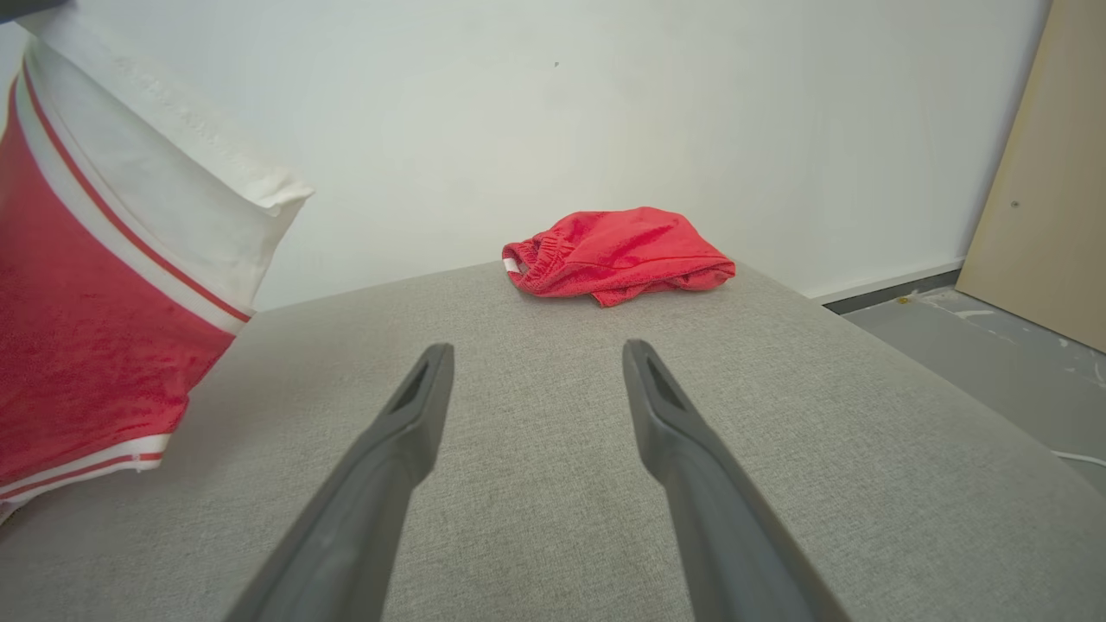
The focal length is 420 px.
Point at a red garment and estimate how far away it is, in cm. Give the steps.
Pixel: (612, 256)
Edges: (506, 266), (716, 249)
Size in the image = √((716 − 506)² + (266 − 249)²) = 211 px
Physical size ≈ 19.9 cm
Distance from the camera = focal length × physical size ÷ size in the image = 420 × 19.9 ÷ 211 = 39.6 cm
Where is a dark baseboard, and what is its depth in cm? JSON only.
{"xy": [943, 279], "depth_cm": 94.7}
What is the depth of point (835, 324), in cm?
32.5
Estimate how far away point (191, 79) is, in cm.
48.0
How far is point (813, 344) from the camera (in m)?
0.304
